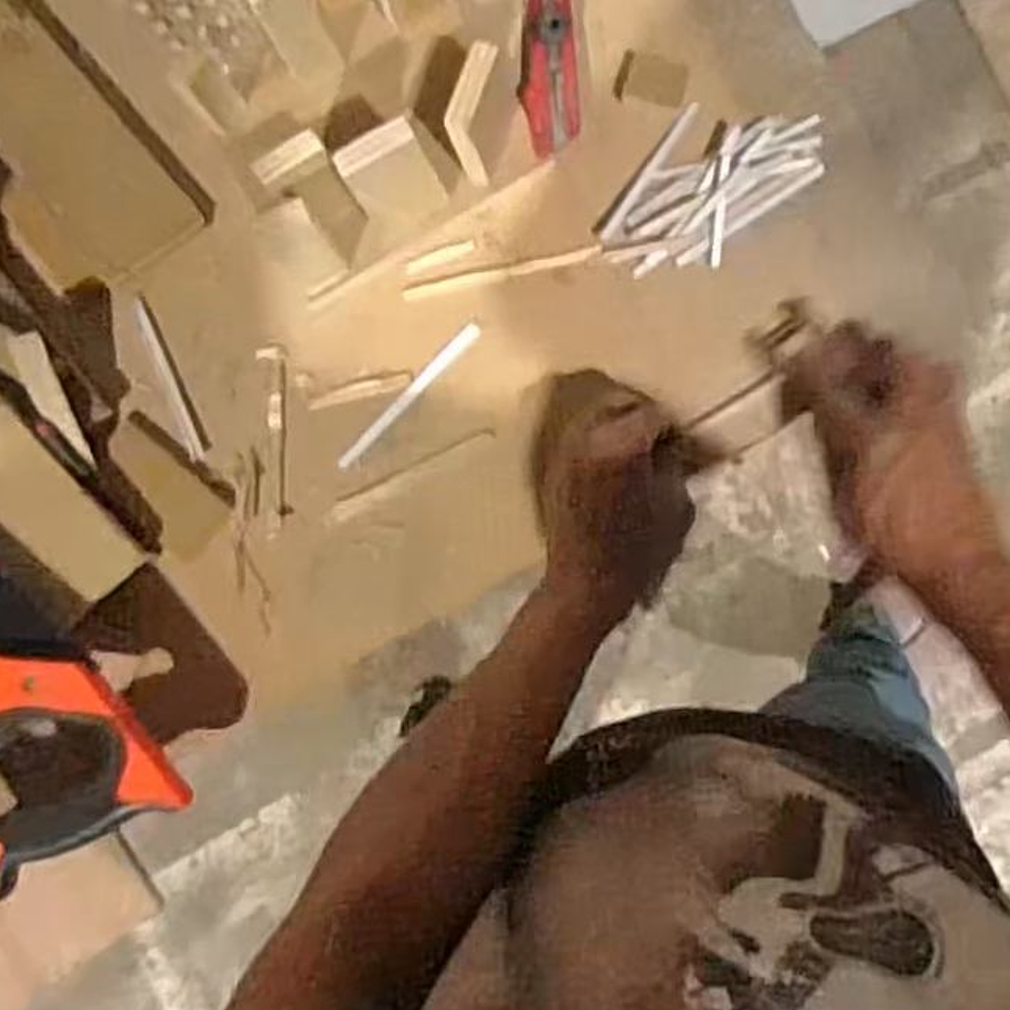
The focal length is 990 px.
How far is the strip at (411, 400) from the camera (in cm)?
60.0
